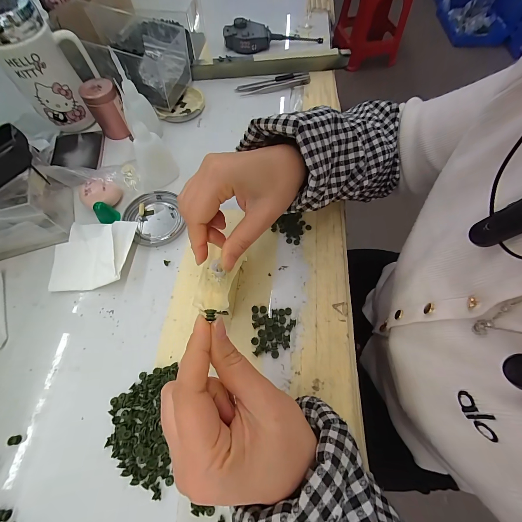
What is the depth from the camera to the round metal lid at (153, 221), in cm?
31.7
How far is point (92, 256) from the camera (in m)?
0.277
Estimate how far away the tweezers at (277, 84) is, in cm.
43.7
